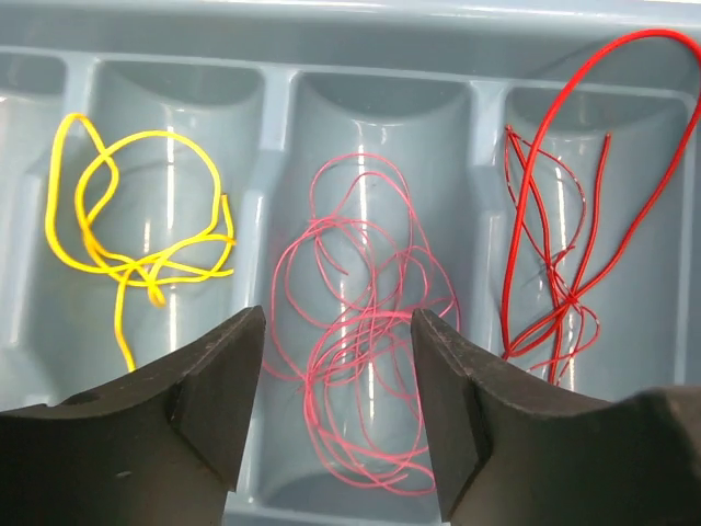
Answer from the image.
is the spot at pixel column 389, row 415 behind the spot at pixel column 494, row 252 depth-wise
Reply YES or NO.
YES
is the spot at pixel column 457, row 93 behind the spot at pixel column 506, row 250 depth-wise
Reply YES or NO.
YES
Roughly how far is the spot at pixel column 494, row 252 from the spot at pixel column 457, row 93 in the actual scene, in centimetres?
10.6
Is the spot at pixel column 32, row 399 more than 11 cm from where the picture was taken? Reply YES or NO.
YES
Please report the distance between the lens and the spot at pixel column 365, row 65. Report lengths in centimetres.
24.5
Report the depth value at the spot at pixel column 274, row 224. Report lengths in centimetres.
23.0
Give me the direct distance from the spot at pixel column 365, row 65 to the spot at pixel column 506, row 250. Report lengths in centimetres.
13.2
